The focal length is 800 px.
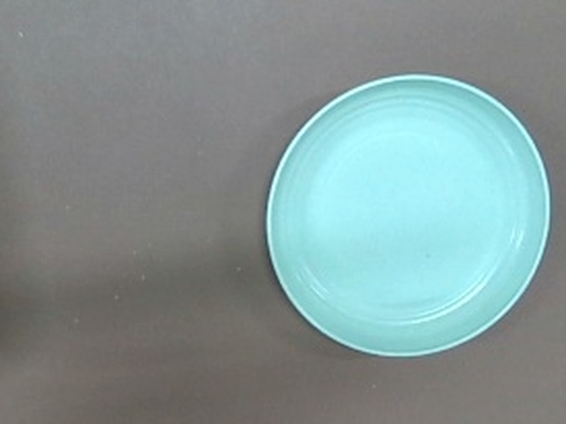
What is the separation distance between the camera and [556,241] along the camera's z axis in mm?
602

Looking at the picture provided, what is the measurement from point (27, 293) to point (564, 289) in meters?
0.397

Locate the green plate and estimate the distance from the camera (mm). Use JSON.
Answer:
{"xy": [408, 217], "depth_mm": 583}

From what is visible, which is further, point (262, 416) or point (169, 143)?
point (262, 416)

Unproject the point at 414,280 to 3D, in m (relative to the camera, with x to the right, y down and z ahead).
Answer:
(0.095, 0.051, 0.590)

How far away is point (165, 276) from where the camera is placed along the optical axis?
0.575 meters

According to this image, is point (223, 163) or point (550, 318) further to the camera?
point (550, 318)

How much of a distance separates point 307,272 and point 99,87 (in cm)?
19.6

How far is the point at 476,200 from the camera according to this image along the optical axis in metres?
0.584

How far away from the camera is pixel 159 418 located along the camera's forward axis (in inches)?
23.23

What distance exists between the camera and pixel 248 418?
0.597m

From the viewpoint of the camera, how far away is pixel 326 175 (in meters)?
0.571

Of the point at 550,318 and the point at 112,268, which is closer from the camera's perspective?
the point at 112,268

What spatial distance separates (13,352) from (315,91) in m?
0.290

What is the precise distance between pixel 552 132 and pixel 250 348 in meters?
0.268

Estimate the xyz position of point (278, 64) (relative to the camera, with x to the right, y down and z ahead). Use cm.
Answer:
(-0.4, -10.1, 56.2)

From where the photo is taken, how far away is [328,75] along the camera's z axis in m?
0.566

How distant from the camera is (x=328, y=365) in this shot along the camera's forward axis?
598 millimetres
